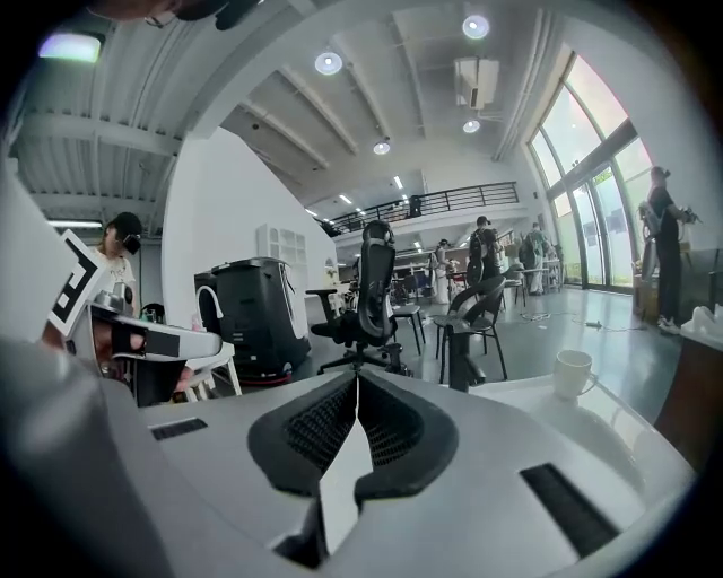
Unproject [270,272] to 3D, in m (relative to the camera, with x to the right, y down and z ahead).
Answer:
(-0.750, -0.117, 1.300)

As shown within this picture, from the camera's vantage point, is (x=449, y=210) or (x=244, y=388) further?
(x=449, y=210)

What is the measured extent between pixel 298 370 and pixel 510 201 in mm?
6894

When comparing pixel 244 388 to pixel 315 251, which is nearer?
pixel 244 388

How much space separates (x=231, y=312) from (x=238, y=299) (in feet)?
0.445

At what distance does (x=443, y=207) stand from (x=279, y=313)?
5.747 metres

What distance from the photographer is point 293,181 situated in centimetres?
606.4

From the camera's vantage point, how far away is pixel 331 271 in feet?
14.405

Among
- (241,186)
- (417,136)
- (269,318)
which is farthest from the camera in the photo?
(417,136)

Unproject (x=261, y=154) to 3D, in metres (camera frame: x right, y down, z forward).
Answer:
(-3.398, -4.497, 4.410)

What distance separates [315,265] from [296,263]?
710 millimetres

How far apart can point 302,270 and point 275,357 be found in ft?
7.331

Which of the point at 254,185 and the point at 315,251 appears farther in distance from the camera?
the point at 315,251

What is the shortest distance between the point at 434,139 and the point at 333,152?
3674 millimetres

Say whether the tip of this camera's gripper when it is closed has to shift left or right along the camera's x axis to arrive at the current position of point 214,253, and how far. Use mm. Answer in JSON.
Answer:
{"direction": "left", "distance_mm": 1844}

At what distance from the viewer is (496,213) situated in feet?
13.837

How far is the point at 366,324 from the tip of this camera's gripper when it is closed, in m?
0.937

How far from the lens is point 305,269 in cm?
328.9

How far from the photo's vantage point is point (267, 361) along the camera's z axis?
116.3cm

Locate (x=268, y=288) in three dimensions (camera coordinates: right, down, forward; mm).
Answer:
(-742, 13, 1254)

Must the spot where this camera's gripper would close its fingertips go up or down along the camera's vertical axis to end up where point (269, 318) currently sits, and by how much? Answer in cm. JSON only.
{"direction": "down", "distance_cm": 19.5}

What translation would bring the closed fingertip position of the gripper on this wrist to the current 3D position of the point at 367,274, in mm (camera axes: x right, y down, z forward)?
(40, -124, 896)

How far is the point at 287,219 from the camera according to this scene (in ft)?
10.361

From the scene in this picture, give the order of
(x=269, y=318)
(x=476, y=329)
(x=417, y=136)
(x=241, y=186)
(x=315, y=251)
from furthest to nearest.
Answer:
(x=417, y=136), (x=315, y=251), (x=241, y=186), (x=269, y=318), (x=476, y=329)

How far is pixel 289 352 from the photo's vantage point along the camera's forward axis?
1344mm

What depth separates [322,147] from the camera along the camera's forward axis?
16.823 ft

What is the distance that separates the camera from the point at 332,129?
4.401 m
